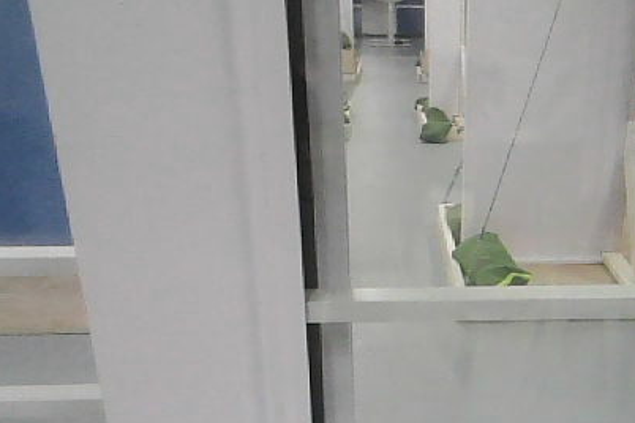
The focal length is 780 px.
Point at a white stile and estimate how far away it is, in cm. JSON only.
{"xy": [185, 289], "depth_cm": 28.9}
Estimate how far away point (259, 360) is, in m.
0.30
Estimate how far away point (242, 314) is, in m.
0.29
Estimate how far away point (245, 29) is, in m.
0.26
